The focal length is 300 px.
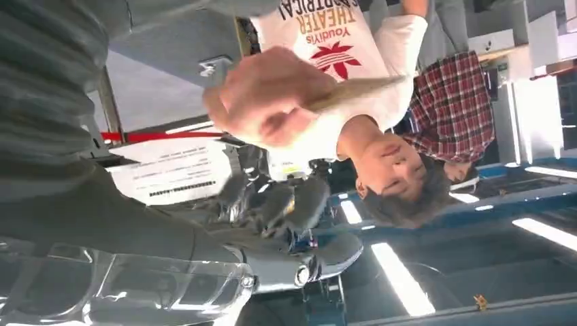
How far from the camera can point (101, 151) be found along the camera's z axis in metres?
1.205

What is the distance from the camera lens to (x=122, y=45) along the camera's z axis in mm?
2515

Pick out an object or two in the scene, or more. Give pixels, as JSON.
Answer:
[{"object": "card", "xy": [350, 90]}]

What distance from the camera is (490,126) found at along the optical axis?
5.526 ft

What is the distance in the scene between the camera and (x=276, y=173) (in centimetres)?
202.2
